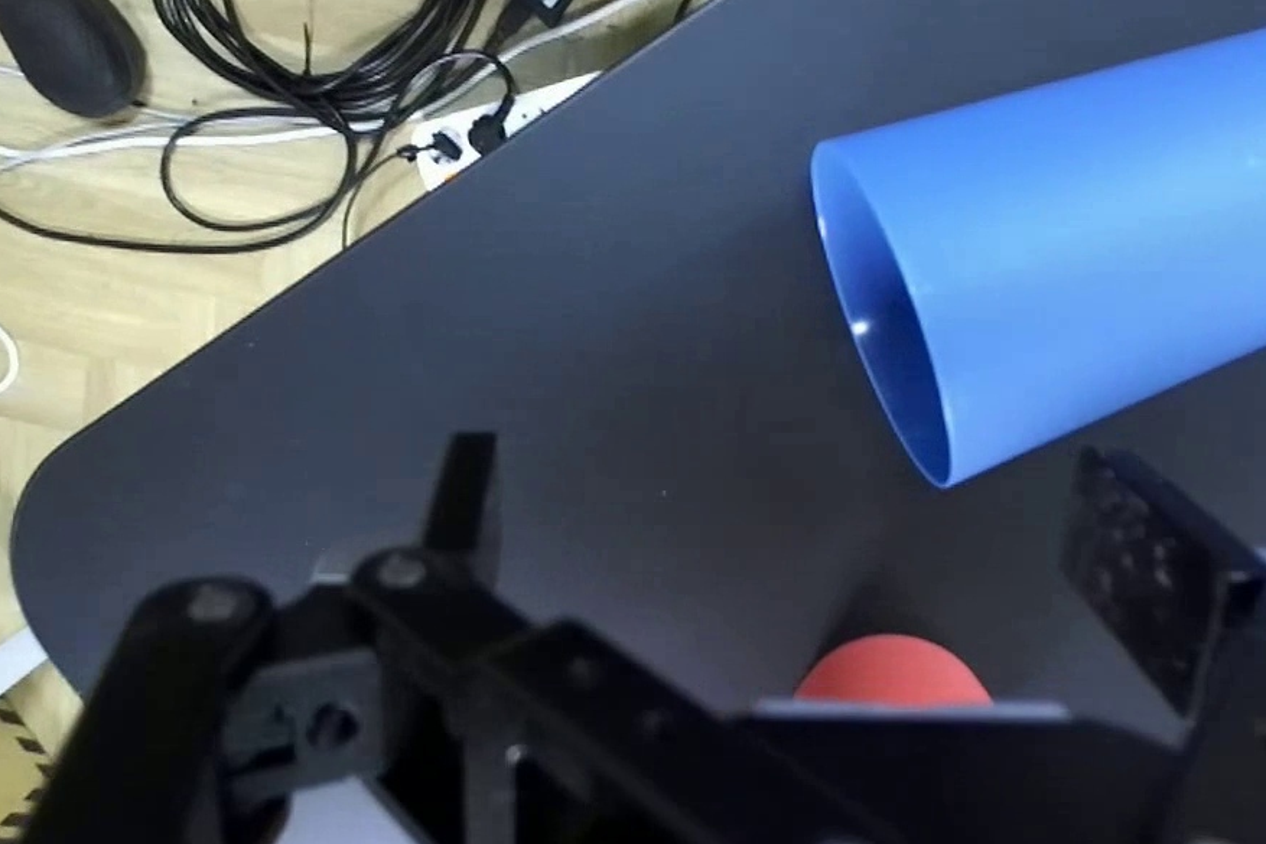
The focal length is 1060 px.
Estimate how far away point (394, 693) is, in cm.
11.4
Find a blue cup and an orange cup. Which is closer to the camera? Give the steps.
Blue cup: at (1193, 192), depth ≈ 22.2 cm
Orange cup: at (894, 677), depth ≈ 29.6 cm
Depths: 22.2 < 29.6
Answer: blue cup
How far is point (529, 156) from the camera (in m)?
0.30
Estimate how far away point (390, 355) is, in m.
0.32
